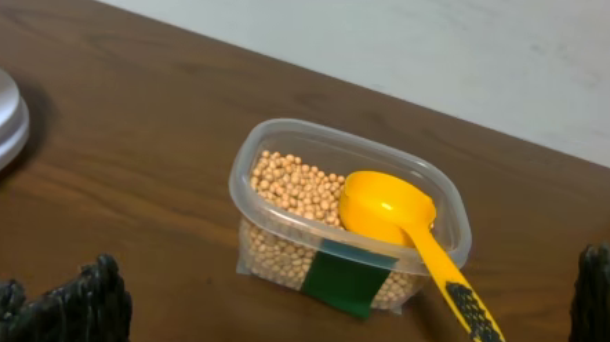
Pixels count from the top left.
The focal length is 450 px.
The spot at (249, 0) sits 560 mm from the camera.
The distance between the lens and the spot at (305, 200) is 301 mm.
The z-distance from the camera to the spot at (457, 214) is 305 mm.
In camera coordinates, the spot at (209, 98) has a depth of 473 mm.
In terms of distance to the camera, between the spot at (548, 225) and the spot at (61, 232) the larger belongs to the spot at (548, 225).
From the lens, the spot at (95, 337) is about 91 mm away.
